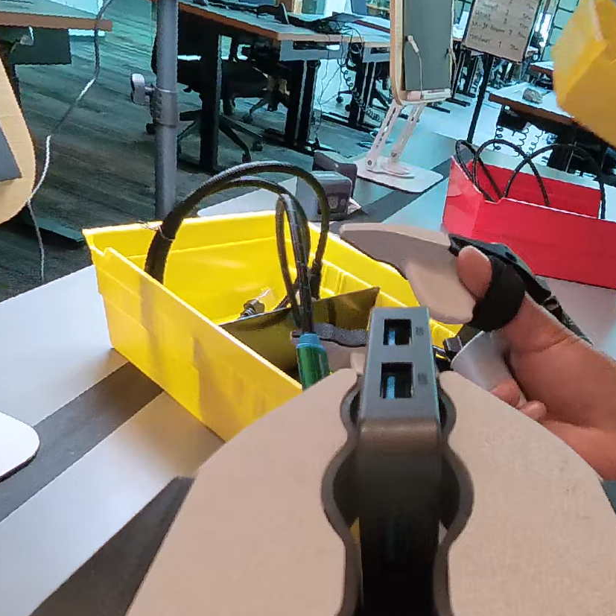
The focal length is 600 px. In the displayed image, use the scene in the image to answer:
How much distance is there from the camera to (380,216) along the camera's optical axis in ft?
3.376

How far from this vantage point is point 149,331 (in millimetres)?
499

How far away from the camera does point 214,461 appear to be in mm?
99

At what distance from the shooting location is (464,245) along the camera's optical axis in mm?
307

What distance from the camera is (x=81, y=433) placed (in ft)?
1.509

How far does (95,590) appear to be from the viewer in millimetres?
75

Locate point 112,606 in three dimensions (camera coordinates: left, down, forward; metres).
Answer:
(0.024, 0.037, 0.072)

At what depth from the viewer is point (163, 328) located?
0.478 meters

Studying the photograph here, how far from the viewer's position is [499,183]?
1.079 m

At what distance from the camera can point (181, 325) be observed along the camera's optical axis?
1.489ft
